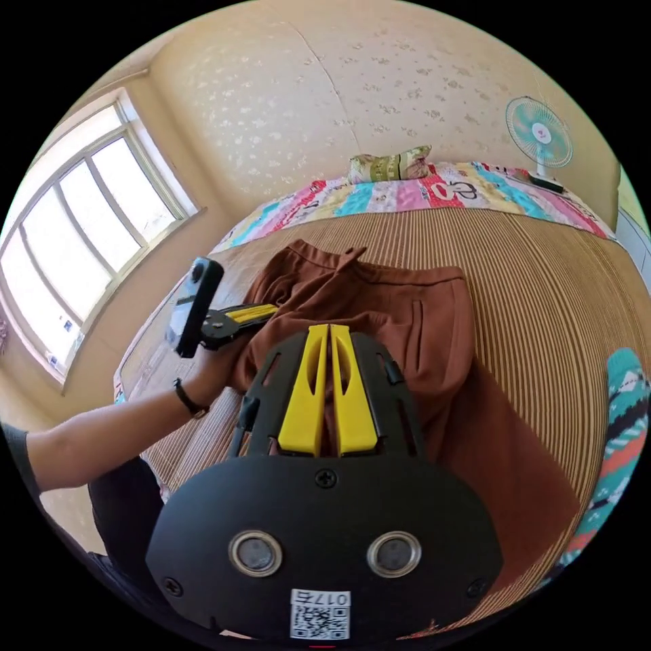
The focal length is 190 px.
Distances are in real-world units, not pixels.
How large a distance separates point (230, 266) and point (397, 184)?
2.572 ft

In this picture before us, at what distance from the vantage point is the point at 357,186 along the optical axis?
2.552 feet

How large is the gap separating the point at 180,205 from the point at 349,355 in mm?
2096

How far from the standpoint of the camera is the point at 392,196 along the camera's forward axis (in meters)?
0.577

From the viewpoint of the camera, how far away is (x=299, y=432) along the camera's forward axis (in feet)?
0.202

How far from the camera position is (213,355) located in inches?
8.72

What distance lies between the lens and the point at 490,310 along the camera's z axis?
0.706 feet

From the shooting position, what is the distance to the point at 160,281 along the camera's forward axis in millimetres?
1107

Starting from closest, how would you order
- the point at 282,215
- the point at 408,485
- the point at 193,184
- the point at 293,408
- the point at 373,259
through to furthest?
1. the point at 408,485
2. the point at 293,408
3. the point at 373,259
4. the point at 282,215
5. the point at 193,184

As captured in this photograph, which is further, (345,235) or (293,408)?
(345,235)

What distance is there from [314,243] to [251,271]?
21.1cm

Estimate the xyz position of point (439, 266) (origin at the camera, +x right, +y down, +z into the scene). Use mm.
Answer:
(211, -117, 300)

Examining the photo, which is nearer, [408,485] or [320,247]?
[408,485]

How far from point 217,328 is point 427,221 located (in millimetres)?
523

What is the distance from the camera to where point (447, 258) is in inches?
12.04

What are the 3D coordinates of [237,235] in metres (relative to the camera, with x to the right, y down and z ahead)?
(-0.506, -0.544, 0.951)

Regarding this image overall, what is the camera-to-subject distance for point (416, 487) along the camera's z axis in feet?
0.128

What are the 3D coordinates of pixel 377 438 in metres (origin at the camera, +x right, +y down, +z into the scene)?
(0.019, 0.039, 0.060)

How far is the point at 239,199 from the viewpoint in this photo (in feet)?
4.418

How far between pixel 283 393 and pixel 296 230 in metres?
0.680

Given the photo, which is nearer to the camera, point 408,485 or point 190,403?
point 408,485

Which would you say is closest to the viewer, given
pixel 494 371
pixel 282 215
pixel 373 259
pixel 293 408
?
pixel 293 408
